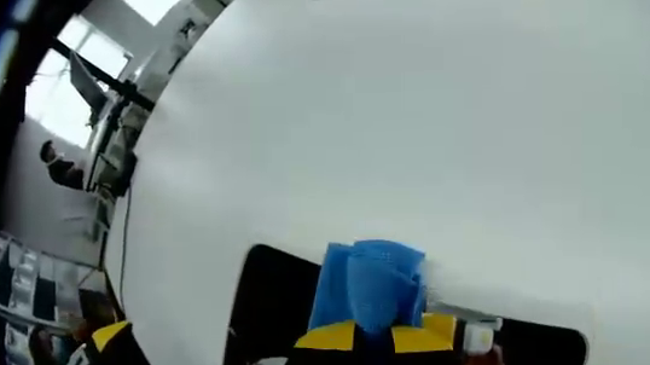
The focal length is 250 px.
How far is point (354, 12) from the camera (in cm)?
23.4
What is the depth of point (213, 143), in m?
0.250
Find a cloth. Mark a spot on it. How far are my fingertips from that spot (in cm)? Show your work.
Where the fingertips would meet: pixel (382, 311), depth: about 12.8 cm
Cloth: pixel (369, 284), depth: about 10.7 cm
Forward = object depth - fingertip depth = 10.7 - 12.8 = -2.1 cm
Right of the fingertips: about -0.8 cm
Down from the fingertips: about -2.2 cm
Distance = sqrt(forward^2 + right^2 + down^2) = sqrt((-2.1)^2 + (-0.8)^2 + (-2.2)^2) = 3.1 cm
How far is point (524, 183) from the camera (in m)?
0.126
